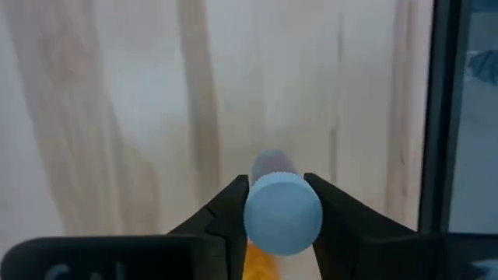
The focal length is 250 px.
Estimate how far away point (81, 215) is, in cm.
15.5
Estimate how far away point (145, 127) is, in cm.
14.6
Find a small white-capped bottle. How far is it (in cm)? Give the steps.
Location: (283, 214)
Opposite edges: (248, 196), (321, 211)
Apparent size = √((321 - 248)² + (211 - 196)²) = 75 px
True size ≈ 2.3 cm
Depth = focal length × true size / apparent size = 250 × 2.3 / 75 = 7.7 cm
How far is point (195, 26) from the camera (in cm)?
13.8
